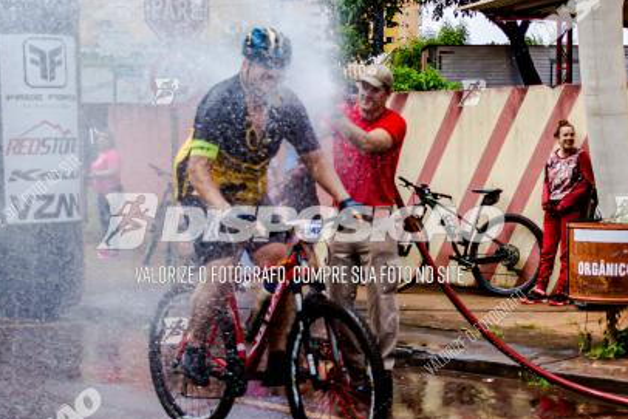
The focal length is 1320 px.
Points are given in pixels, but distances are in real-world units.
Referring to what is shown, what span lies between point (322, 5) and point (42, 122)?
38651 mm

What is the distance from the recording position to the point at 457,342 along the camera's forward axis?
10367 millimetres

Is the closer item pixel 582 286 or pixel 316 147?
pixel 316 147

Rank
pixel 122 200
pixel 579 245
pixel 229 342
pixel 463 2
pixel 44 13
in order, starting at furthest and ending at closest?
pixel 463 2
pixel 122 200
pixel 44 13
pixel 579 245
pixel 229 342

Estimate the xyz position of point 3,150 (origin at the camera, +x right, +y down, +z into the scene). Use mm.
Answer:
(-2818, -533, 12041)

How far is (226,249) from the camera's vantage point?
712cm

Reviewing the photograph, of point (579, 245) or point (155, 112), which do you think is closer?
point (579, 245)

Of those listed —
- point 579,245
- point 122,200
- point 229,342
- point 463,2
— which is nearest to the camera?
point 229,342

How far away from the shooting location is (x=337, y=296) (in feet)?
28.4

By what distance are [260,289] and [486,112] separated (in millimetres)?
7284

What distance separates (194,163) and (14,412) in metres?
2.18

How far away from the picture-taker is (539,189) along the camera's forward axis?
13.5 meters

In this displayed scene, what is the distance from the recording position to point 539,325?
1124 cm

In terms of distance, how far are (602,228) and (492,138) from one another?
485 cm

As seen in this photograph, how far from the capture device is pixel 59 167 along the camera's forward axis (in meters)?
12.1

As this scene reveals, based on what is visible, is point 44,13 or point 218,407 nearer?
point 218,407

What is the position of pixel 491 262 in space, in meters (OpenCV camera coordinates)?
(1.81, 0.54, 13.52)

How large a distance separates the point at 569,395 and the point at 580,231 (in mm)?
1213

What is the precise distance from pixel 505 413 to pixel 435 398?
65cm

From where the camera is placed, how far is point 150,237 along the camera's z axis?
691 inches

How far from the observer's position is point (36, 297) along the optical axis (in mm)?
12208

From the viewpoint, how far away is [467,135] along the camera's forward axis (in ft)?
46.6

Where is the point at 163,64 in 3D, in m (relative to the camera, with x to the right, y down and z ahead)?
(-4.60, -4.43, 40.52)
